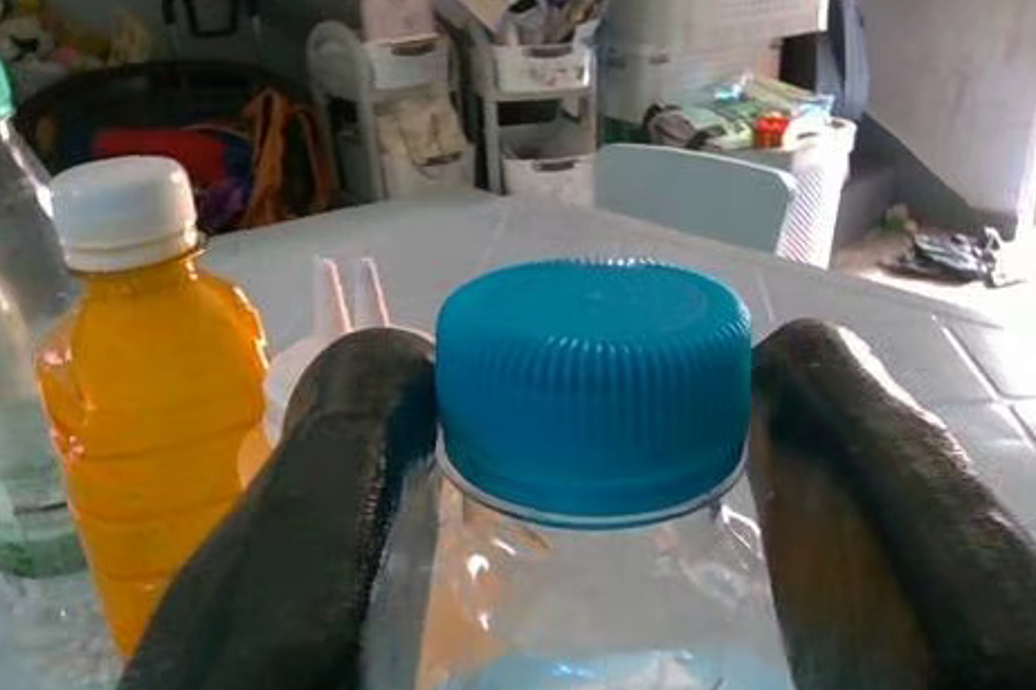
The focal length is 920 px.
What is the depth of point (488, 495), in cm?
8.9
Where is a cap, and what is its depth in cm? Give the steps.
Position in the image: (592, 378)
Edges: (437, 393), (749, 393)
Size in pixels = 749 - 437 = 312 px
True size ~ 3.1 cm
Distance from the camera = focal length * true size / size in pixels = 920 * 3.1 / 312 = 9.1 cm
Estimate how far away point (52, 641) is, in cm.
31.8
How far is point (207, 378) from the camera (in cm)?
22.9
